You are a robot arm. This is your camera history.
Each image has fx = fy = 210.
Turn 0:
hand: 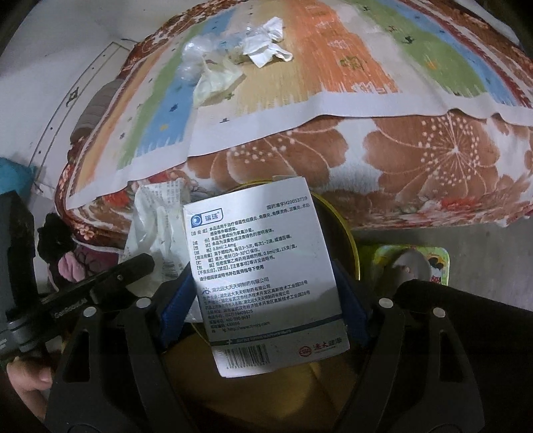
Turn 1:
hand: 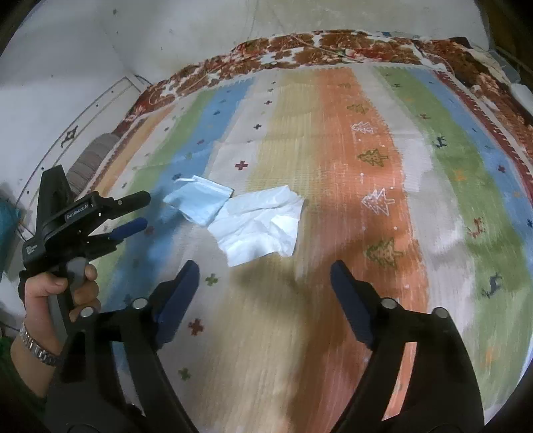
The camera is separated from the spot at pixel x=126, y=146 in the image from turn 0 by 36.7 centimetres.
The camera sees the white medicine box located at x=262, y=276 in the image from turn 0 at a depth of 9.4 centimetres.
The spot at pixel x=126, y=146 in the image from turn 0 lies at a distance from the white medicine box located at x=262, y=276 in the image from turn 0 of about 44.6 centimetres.
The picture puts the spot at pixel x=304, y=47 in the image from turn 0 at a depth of 26.2 centimetres.
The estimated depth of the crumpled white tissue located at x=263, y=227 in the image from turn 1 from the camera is 21.1 centimetres.
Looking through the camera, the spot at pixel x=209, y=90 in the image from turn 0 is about 26.7 centimetres away.
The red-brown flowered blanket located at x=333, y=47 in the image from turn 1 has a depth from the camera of 56.2 centimetres.
